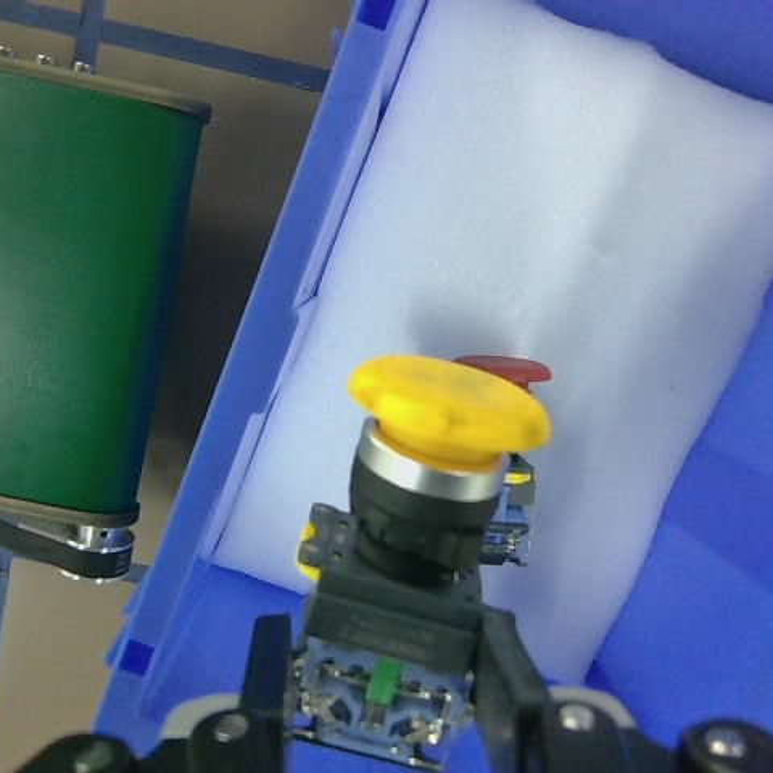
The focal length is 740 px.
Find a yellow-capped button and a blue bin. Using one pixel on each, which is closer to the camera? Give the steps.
Yellow-capped button: pixel (448, 414), depth ~ 14.1 cm
Blue bin: pixel (725, 627), depth ~ 24.4 cm
Compare the depths: 14.1 < 24.4
Closer to the camera: yellow-capped button
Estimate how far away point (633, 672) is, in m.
0.278
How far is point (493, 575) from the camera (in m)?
0.303
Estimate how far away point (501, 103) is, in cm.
27.3
